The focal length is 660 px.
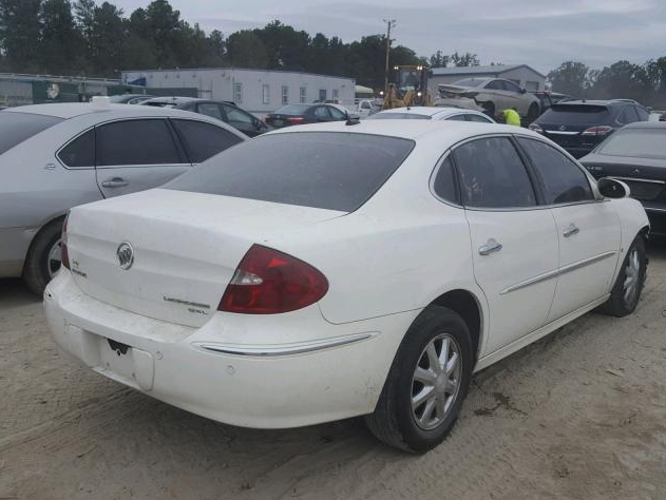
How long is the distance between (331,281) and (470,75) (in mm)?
59290

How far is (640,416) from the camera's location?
3583 mm

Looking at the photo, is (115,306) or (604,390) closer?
(115,306)

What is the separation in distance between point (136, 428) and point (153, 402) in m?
0.27

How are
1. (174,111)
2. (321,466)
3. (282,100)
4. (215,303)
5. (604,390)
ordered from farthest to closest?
(282,100)
(174,111)
(604,390)
(321,466)
(215,303)

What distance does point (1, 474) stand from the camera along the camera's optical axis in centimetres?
289

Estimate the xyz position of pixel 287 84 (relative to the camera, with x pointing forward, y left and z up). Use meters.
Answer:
(46.00, 3.18, 11.56)

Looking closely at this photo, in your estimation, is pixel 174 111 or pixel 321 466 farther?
pixel 174 111

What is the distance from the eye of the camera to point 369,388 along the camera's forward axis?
2.70 m

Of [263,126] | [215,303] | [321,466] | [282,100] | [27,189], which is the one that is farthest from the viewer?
[282,100]

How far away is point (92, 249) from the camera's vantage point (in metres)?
3.02

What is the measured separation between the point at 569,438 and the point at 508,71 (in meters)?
60.3

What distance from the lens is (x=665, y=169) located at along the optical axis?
688 centimetres

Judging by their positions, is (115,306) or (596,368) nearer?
(115,306)

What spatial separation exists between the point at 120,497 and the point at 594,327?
363 cm

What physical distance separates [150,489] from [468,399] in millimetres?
1796

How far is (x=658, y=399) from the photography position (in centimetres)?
379

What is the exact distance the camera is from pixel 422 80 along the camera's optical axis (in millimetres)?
22622

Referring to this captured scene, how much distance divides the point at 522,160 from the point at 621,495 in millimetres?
1918

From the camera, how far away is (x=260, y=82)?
144 ft

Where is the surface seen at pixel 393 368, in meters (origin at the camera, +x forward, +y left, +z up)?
(2.84, -0.26, -0.51)

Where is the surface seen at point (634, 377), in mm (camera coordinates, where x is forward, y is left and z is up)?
(4084, -1876, -790)

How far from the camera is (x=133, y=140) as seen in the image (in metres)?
5.69
